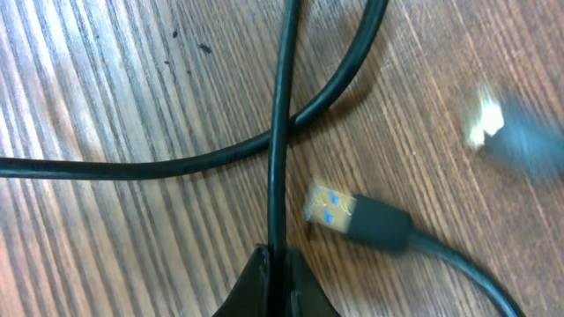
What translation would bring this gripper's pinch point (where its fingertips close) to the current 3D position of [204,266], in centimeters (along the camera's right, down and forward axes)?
(-2.7, 0.5, 0.9)

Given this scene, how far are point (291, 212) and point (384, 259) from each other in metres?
0.035

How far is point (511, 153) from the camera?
0.299 feet

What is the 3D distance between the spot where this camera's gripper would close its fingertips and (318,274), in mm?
15

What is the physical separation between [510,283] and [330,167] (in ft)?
0.222

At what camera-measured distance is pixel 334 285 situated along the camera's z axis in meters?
0.097

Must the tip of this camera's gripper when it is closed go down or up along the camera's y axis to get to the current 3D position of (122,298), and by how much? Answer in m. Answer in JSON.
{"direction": "down", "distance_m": 0.019}

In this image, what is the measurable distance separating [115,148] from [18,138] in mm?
43

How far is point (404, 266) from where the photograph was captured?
95mm

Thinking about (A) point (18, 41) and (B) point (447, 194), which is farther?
(A) point (18, 41)

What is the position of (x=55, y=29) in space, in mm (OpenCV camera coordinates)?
(-90, -52, 114)

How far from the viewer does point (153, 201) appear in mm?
107

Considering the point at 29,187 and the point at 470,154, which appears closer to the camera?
the point at 470,154

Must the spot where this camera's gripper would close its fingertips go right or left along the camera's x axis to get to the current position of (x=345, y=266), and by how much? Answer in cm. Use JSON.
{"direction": "right", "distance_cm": 2.3}

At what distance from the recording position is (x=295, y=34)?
0.100 m

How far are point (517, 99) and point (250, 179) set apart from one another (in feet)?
0.301

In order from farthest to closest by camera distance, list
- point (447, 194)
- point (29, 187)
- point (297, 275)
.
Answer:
point (29, 187)
point (447, 194)
point (297, 275)

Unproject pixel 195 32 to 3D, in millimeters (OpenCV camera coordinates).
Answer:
(-31, -47, 106)

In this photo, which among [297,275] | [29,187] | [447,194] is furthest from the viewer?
[29,187]

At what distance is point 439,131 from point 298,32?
5.9 centimetres

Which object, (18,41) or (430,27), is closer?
(430,27)

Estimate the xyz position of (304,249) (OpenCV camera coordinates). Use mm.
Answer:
(9, 32, 99)

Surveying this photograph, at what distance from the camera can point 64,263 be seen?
0.365 feet

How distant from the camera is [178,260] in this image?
0.105 m

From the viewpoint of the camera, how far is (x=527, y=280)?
0.090 metres

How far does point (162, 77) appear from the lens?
0.107 meters

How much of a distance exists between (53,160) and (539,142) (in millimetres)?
174
